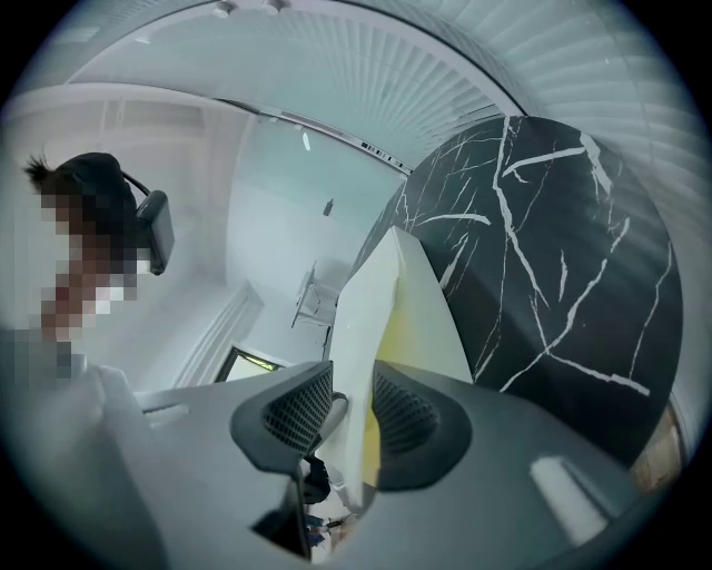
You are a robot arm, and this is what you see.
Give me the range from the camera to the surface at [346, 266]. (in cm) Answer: approximately 259 cm
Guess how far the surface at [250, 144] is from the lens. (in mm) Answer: approximately 1532 mm
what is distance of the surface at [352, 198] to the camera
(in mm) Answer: approximately 1934 mm
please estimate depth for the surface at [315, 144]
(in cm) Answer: approximately 158 cm
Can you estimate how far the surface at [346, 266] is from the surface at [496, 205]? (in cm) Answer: approximately 246 cm
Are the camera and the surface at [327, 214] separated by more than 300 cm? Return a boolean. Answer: false
